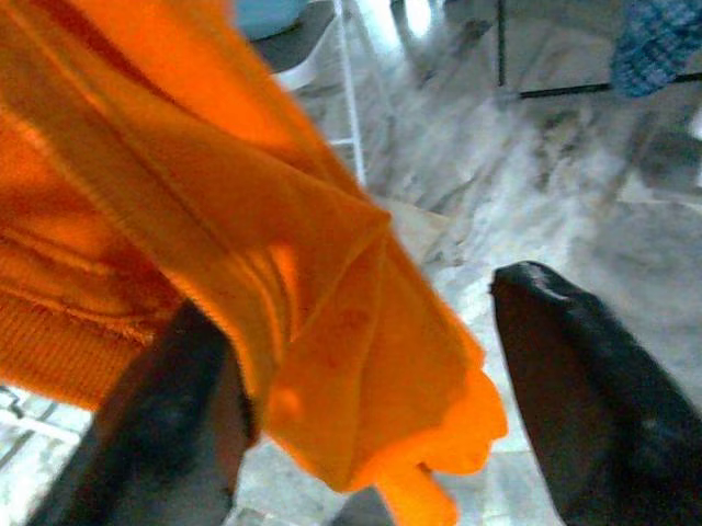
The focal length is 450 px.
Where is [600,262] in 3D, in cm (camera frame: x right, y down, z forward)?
(48.2, 1.0, 85.5)

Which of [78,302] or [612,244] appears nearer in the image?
[78,302]

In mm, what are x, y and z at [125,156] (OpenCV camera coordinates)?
(-36, -16, 71)

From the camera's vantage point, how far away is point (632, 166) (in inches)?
37.21

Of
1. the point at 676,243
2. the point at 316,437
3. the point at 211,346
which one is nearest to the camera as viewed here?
the point at 211,346

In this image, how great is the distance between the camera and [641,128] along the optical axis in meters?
0.99

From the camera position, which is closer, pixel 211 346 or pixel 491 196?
pixel 211 346

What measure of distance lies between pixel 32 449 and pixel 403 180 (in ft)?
3.44

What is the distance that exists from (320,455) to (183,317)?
0.07m

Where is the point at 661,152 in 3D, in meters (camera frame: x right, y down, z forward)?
(0.663, -0.222, 0.944)

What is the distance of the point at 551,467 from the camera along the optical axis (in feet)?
0.24

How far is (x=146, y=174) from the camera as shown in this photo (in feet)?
0.23

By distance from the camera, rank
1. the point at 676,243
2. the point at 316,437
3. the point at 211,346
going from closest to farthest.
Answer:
the point at 211,346 < the point at 316,437 < the point at 676,243

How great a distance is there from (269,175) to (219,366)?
4.1cm

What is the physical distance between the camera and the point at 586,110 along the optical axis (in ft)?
3.50

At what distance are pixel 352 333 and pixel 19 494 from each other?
1164mm

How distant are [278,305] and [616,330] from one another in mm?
55

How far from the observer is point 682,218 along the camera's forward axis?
860 millimetres

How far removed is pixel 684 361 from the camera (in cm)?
72.9

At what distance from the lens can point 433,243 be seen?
0.98m

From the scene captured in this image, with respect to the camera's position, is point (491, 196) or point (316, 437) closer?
point (316, 437)

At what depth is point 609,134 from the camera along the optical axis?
100.8 centimetres
